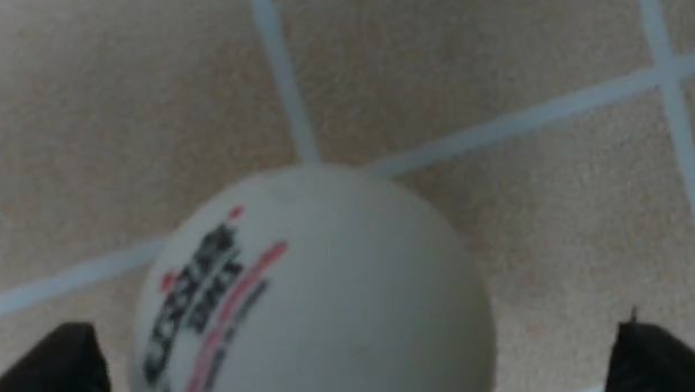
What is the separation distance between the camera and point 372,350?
98 mm

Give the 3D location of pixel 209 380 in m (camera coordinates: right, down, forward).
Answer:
(-0.013, 0.017, 0.098)

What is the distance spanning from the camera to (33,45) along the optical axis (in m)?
0.125

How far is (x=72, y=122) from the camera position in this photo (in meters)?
0.127

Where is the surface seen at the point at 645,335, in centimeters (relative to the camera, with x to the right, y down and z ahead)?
(3.2, 1.5, 11.1)

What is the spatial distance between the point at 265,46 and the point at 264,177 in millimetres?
24

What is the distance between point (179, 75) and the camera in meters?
0.128

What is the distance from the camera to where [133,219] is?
13.0 cm

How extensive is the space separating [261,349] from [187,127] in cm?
4.1

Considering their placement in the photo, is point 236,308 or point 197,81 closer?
point 236,308

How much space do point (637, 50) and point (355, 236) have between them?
5.5cm

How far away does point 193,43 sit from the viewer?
0.127 m

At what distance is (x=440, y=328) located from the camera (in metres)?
0.102

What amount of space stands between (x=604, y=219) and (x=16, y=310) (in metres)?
0.077

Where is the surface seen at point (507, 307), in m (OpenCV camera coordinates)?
(0.021, 0.015, 0.138)

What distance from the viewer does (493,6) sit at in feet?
0.431

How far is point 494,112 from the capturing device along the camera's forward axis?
0.439 ft

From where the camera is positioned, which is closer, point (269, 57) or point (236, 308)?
point (236, 308)

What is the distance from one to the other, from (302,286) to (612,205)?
0.057 meters

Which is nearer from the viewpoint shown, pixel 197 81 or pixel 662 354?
pixel 662 354
